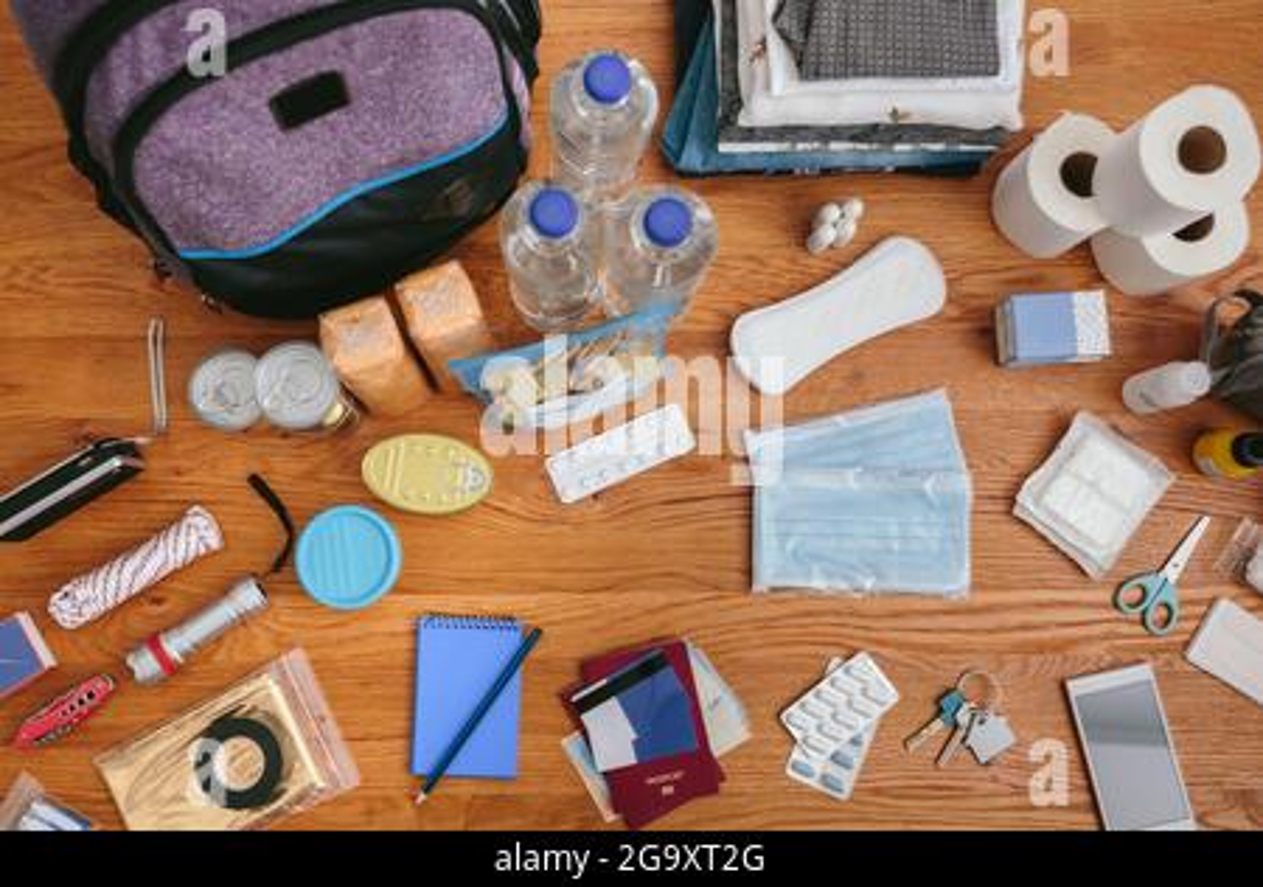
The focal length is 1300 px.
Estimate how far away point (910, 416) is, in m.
1.075
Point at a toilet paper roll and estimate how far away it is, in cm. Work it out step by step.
Pixel: (1174, 254)
Edge pixels: (1101, 270), (1247, 234)
Apparent size = √((1247 − 1101)² + (270 − 234)²) = 150 px
Physical size ≈ 11.9 cm
Depth = focal length × physical size / apparent size = 1300 × 11.9 / 150 = 103.1 cm
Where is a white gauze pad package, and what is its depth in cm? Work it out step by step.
Pixel: (1093, 495)
Edge pixels: (1062, 548), (1126, 442)
Apparent size = √((1126 − 1062)² + (548 − 442)²) = 124 px
Physical size ≈ 10.2 cm
Depth = focal length × physical size / apparent size = 1300 × 10.2 / 124 = 106.9 cm
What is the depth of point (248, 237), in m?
0.917
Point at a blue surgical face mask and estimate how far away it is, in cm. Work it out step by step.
Pixel: (865, 503)
Edge pixels: (756, 517), (969, 489)
Apparent size = √((969 − 756)² + (517 − 489)²) = 215 px
Physical size ≈ 17.6 cm
Depth = focal length × physical size / apparent size = 1300 × 17.6 / 215 = 106.4 cm
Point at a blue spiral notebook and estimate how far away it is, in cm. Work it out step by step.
Pixel: (461, 691)
Edge pixels: (461, 618), (470, 776)
Apparent size = √((470 − 461)² + (776 − 618)²) = 158 px
Physical size ≈ 12.4 cm
Depth = focal length × physical size / apparent size = 1300 × 12.4 / 158 = 102.0 cm
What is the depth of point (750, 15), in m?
1.027
